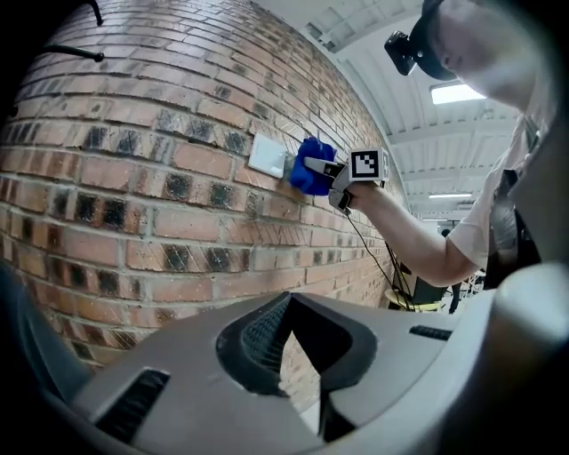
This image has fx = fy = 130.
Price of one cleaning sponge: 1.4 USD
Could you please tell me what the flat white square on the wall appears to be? A wall plate or switch
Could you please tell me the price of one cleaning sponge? 1.4 USD
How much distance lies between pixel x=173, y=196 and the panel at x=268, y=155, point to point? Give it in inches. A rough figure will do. approx. 9 in
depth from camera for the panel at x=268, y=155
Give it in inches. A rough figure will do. approx. 12 in
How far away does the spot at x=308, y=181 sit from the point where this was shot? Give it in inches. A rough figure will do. approx. 13 in
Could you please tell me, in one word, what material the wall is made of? Brick
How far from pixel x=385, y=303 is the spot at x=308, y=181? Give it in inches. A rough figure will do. approx. 80 in
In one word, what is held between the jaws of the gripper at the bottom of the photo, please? Nothing
